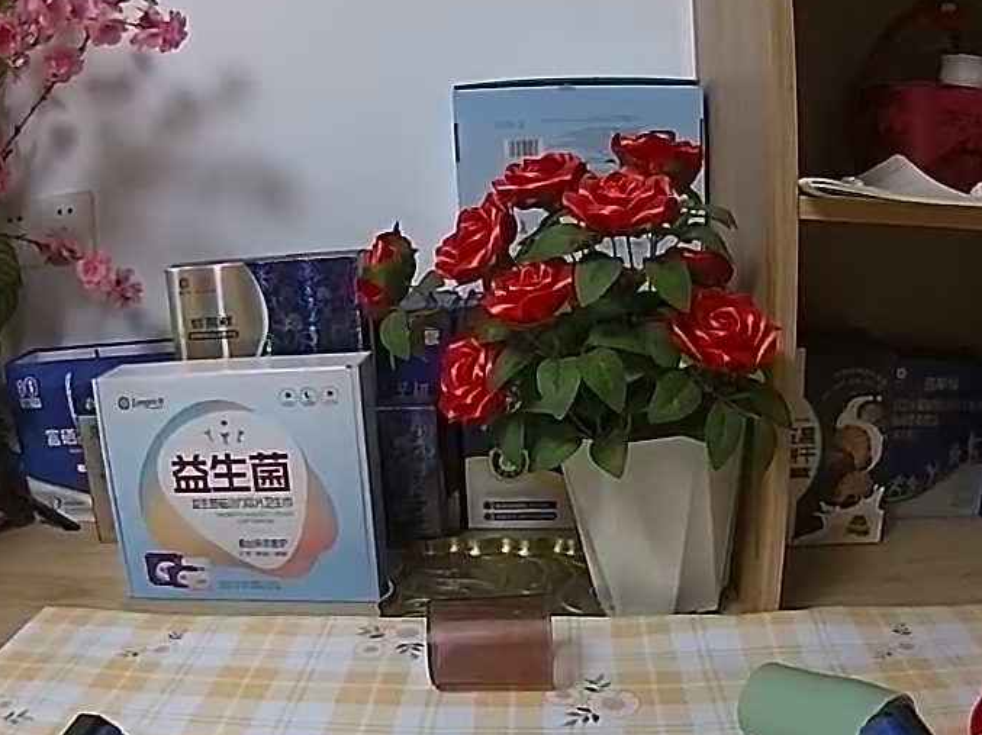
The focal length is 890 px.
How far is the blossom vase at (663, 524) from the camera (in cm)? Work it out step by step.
True size ~ 13.5 cm
Opposite edges: (578, 528), (733, 522)
Apparent size = sqrt((733 - 578)**2 + (528 - 522)**2) = 155 px
Distance = focal length * true size / apparent size = 890 * 13.5 / 155 = 77.5 cm
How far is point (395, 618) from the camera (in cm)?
76.6
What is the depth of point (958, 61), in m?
0.789
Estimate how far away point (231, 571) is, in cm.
85.5
